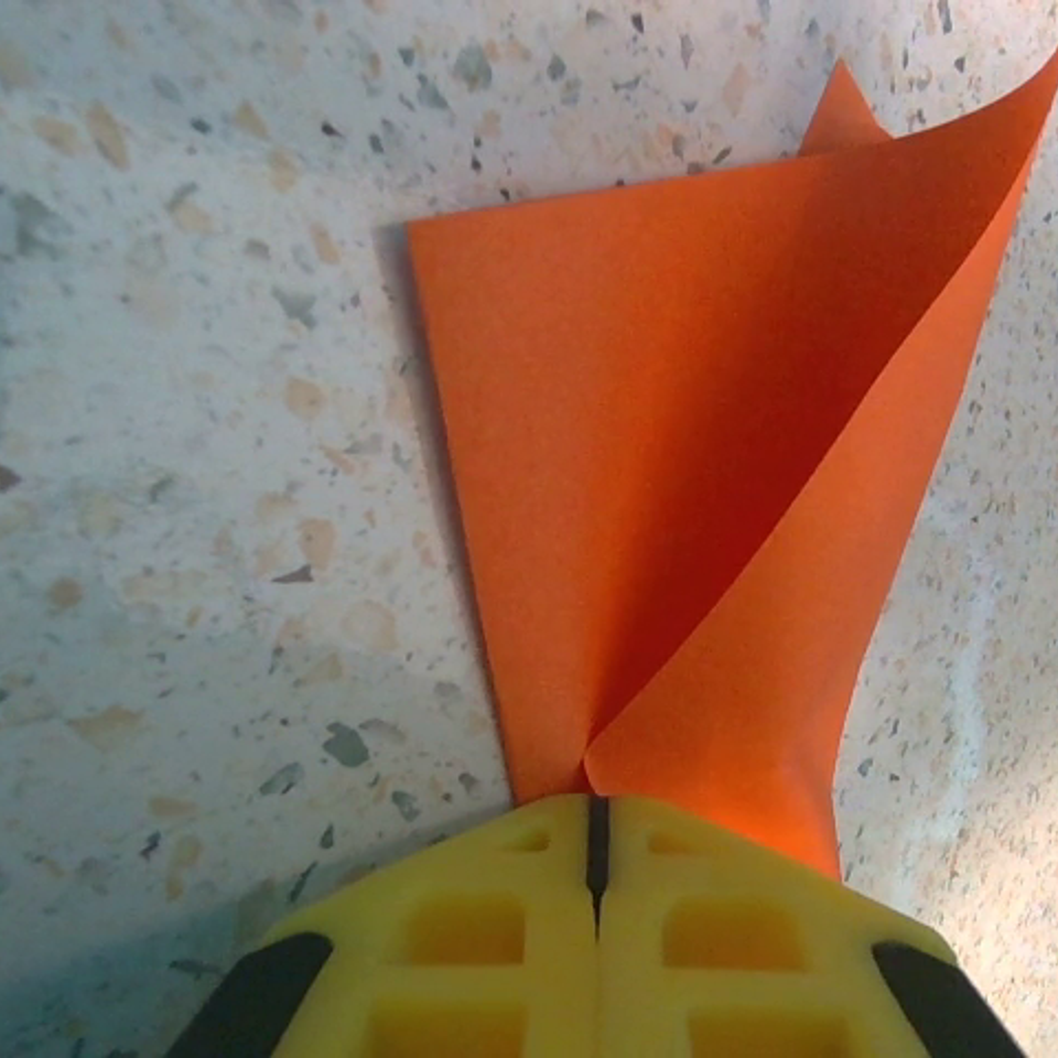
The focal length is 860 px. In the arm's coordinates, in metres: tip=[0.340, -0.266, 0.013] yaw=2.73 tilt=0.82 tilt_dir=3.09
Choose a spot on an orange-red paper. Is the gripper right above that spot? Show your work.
Orange-red paper: at (699, 486)
Where the gripper would land: (577, 830)
Offset right in the picture ~ 0.013 m
Offset up in the picture ~ 0.038 m
Picture right, in the arm's axes = (cos(yaw), sin(yaw)) = (cos(2.73), sin(2.73)) = (-0.916, 0.400)
Picture up, in the arm's axes = (-sin(yaw), cos(yaw)) = (-0.400, -0.916)
Move = offset right * picture right + offset up * picture up = 0.013 * (-0.916, 0.400) + 0.038 * (-0.400, -0.916) = (-0.027, -0.030) m
Goal = tip + move = (0.340, -0.266) + (-0.027, -0.030) = (0.313, -0.296) m
Length of the move = sqrt((-0.027)**2 + (-0.030)**2) = 0.040 m
Lined up (within 0.02 m)? 0.040 >= 0.02, so no
